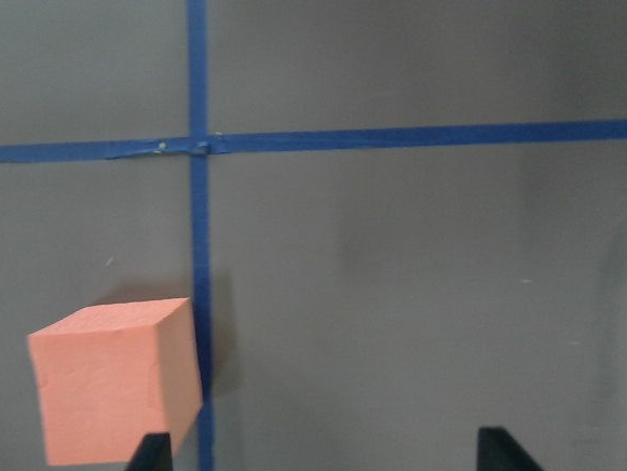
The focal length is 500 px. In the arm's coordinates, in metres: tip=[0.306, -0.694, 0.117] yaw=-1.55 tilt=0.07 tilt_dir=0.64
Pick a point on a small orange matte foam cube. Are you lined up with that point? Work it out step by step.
Small orange matte foam cube: pixel (117, 372)
Spot straight below the gripper: (316, 356)
Gap right in the picture: about -0.088 m
Gap up in the picture: about 0.008 m (measured parallel to the ground, though from here the point appears below the landing spot)
Picture right, in the arm's axes = (cos(yaw), sin(yaw)) = (cos(-1.55), sin(-1.55)) = (0.021, -1.000)
Picture up, in the arm's axes = (-sin(yaw), cos(yaw)) = (1.000, 0.021)
Move = gap right * picture right + gap up * picture up = -0.088 * (0.021, -1.000) + 0.008 * (1.000, 0.021) = (0.006, 0.088) m
New position = tip + move = (0.306, -0.694) + (0.006, 0.088) = (0.312, -0.606) m
Distance to move = sqrt(0.006^2 + 0.088^2) = 0.088 m
Lined up (within 0.02 m)? 0.088 >= 0.02, so no
